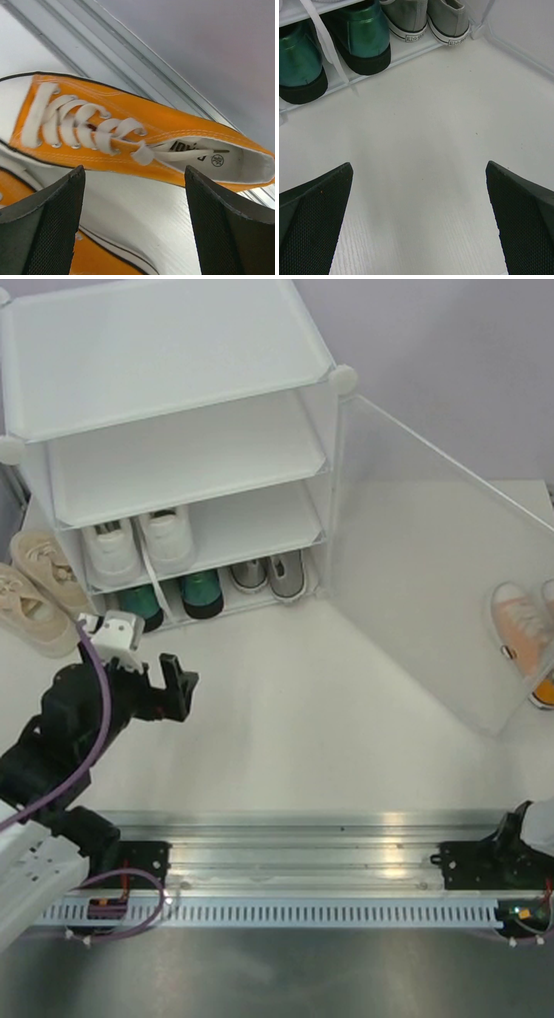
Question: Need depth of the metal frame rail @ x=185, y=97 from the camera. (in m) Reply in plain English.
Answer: I'd estimate 0.238 m.

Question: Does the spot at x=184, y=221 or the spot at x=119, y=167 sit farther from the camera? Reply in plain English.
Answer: My answer is the spot at x=184, y=221.

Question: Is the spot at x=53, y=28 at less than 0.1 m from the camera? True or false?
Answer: False

